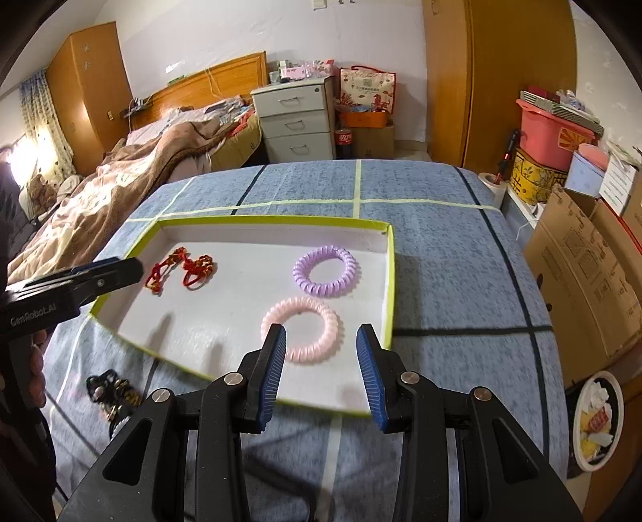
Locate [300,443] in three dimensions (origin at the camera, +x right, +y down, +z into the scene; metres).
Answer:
(-0.011, 0.106, 0.123)

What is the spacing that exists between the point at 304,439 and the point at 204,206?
1.057 ft

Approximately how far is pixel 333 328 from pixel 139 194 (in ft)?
2.564

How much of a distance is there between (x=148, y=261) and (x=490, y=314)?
35.9cm

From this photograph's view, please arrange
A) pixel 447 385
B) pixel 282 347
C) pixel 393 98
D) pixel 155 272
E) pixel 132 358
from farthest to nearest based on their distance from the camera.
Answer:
pixel 393 98, pixel 155 272, pixel 132 358, pixel 447 385, pixel 282 347

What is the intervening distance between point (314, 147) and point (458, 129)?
770mm

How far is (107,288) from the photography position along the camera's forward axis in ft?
0.387

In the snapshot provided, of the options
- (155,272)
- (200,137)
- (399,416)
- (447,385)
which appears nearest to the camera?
(399,416)

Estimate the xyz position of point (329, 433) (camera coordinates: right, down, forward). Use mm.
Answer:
(6, 99, 126)

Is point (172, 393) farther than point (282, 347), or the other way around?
point (282, 347)

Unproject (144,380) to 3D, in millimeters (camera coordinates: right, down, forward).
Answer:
(-149, 94, 156)

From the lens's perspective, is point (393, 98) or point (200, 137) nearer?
point (200, 137)

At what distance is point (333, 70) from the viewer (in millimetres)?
1153

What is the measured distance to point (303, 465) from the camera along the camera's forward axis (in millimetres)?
113

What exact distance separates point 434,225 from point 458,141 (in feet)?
2.852

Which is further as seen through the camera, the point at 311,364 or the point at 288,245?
the point at 288,245

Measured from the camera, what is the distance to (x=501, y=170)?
748 millimetres

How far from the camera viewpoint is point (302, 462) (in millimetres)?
115

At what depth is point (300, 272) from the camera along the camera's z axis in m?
0.204

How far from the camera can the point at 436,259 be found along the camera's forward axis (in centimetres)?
20.6

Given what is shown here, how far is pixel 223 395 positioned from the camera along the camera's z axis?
6.7 centimetres

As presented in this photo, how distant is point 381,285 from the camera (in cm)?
19.4

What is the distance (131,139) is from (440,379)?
2336 millimetres
